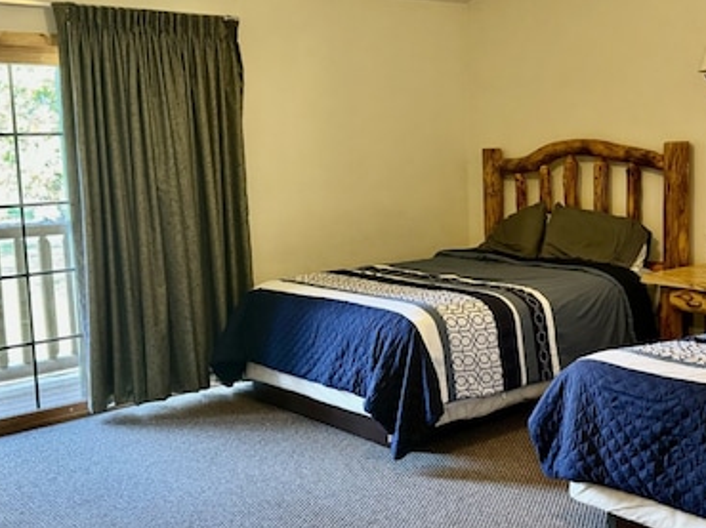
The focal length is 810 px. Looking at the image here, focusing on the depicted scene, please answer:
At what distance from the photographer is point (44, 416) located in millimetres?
4371

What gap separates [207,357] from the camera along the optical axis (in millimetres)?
4639

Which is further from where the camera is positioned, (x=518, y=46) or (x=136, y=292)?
(x=518, y=46)

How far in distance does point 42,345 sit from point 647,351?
315 cm

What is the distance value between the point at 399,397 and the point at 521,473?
1.97ft

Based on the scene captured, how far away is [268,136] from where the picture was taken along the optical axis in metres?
4.94

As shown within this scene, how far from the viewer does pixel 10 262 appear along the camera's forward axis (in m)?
4.27

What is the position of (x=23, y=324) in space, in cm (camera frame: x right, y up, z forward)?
(-171, -32, 434)

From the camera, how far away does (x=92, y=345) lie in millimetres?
4274

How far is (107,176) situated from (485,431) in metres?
2.32

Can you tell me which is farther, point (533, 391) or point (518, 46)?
point (518, 46)

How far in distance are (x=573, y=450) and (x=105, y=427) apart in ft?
8.47

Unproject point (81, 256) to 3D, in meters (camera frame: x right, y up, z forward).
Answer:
(-1.39, 0.04, 4.24)

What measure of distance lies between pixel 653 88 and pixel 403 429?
258 cm

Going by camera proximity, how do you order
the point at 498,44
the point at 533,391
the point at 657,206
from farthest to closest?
the point at 498,44, the point at 657,206, the point at 533,391

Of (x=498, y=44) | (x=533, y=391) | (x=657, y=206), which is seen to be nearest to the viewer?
(x=533, y=391)

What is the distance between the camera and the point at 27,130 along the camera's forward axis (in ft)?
13.9

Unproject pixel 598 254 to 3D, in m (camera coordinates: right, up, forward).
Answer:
(1.45, 0.06, 4.68)

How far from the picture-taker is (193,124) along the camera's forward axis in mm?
4541

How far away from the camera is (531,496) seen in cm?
314

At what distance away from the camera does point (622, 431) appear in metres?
2.52

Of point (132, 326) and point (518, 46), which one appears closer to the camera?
point (132, 326)

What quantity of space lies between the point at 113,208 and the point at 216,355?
3.18ft
